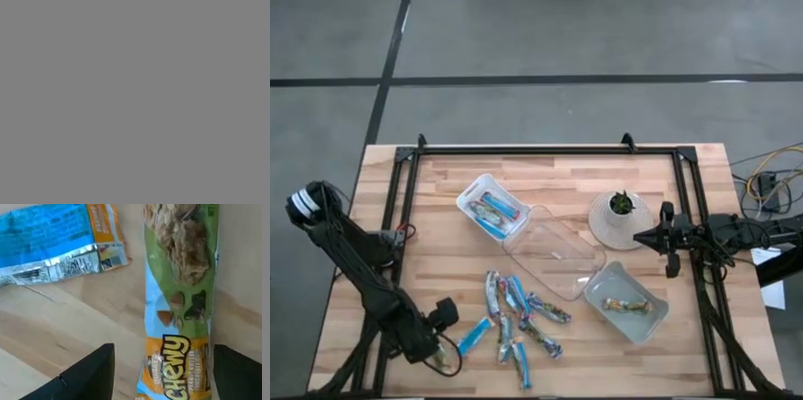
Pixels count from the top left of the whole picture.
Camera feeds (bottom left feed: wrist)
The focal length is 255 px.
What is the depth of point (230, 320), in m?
0.13
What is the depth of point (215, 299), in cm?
13.3
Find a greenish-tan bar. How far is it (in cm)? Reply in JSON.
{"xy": [180, 285], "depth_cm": 11.5}
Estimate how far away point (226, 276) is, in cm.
13.0
